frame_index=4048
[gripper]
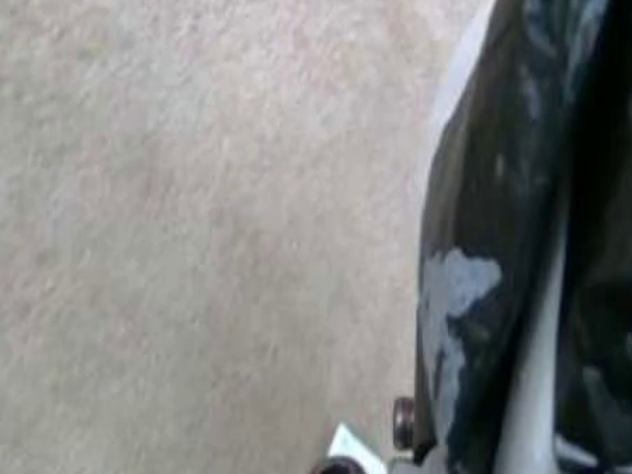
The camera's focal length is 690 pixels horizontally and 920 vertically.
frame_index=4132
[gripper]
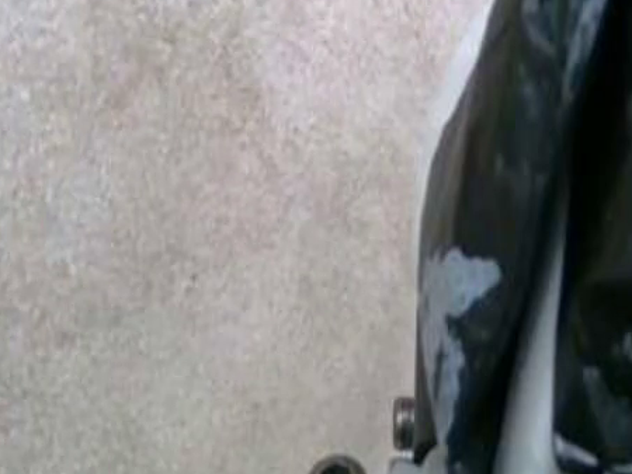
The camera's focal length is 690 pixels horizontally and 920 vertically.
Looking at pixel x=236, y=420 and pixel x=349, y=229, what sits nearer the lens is pixel x=236, y=420.
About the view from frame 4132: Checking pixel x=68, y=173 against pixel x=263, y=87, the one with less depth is pixel x=68, y=173.
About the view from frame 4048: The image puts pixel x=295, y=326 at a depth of 0.491m.
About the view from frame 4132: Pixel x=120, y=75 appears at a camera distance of 0.433m.
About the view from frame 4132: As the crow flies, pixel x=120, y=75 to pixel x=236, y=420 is 0.168m.
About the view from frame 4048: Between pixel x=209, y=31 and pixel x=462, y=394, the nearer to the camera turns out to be pixel x=462, y=394.
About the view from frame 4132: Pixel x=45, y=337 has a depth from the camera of 0.387m.
